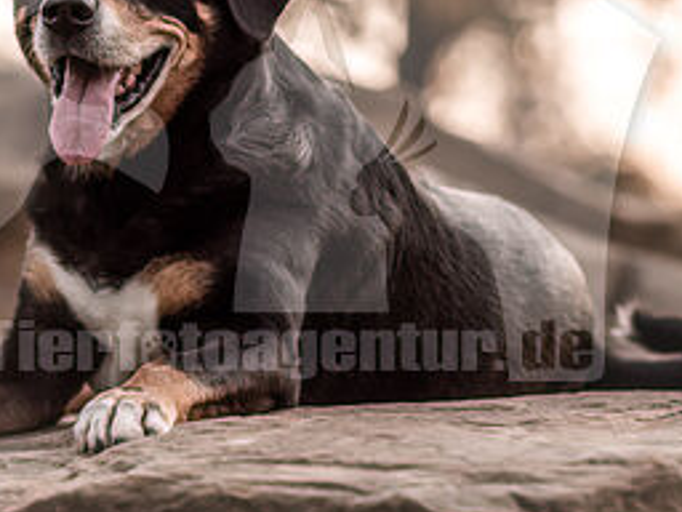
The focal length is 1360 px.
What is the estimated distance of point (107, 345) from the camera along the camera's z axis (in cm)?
368

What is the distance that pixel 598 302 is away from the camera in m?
4.80

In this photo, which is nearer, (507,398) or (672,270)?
(507,398)

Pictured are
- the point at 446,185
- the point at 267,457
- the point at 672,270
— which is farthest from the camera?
the point at 672,270

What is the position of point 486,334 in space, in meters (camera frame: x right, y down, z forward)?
(0.42, 0.23, 4.07)

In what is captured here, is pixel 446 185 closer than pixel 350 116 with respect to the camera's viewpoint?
No

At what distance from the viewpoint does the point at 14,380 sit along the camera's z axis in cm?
379

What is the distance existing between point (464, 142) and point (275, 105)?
1.46 meters

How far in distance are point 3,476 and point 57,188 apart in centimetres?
84

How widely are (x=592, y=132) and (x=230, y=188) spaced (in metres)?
2.00

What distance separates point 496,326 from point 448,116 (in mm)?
892

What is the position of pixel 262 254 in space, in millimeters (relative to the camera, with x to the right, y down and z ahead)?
(-200, -3, 3462)

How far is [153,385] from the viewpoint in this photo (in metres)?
3.28

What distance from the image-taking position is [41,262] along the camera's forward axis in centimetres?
360

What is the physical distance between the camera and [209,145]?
352 centimetres

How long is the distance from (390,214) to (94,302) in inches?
33.4

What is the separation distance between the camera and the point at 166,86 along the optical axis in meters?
3.44

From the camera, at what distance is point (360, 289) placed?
12.1 ft

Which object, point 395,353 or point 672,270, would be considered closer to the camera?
point 395,353

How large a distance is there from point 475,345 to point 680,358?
3.04 ft

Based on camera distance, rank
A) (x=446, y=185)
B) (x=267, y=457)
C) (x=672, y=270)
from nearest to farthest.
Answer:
(x=267, y=457)
(x=446, y=185)
(x=672, y=270)

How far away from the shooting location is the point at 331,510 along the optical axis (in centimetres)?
269

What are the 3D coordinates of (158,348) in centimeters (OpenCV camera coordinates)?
(-48, 24, 357)
